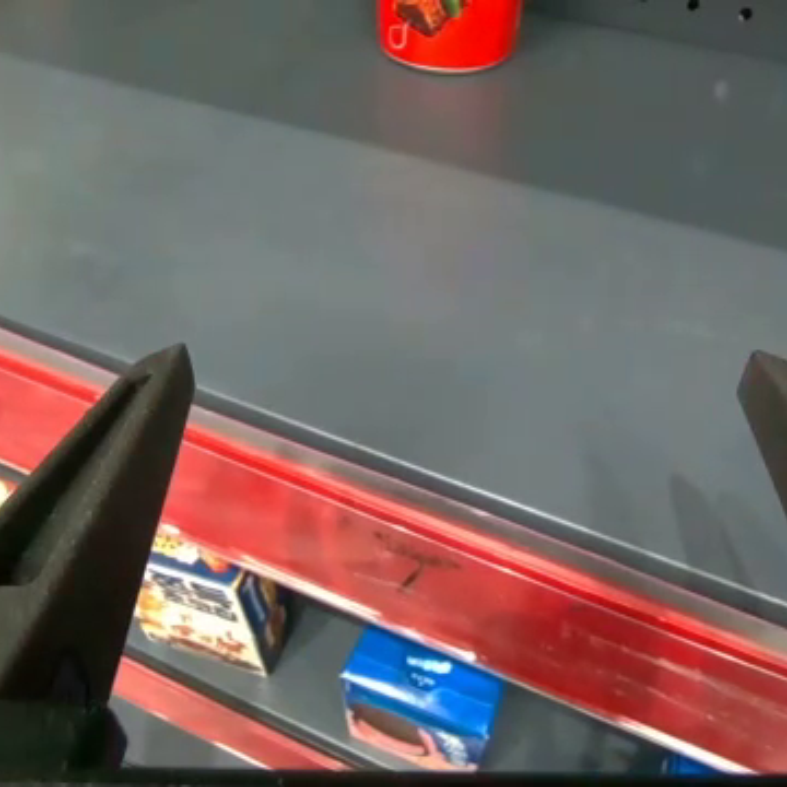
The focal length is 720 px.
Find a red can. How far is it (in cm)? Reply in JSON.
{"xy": [451, 36], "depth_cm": 29.9}
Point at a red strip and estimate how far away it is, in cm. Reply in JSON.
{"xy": [578, 637], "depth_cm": 16.4}
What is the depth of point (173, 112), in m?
0.269
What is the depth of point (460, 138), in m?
0.260
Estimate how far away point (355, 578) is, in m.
0.184
